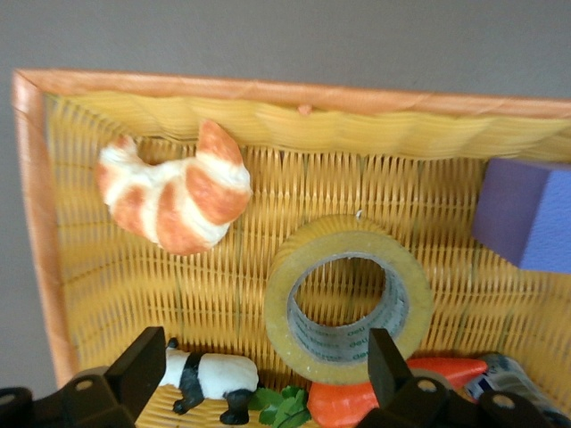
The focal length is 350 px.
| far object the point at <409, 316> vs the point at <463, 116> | the point at <409, 316> |
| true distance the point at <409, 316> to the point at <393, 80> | 16.4 centimetres |
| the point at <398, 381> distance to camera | 11.3 centimetres |
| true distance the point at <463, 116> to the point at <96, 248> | 25.2 centimetres |
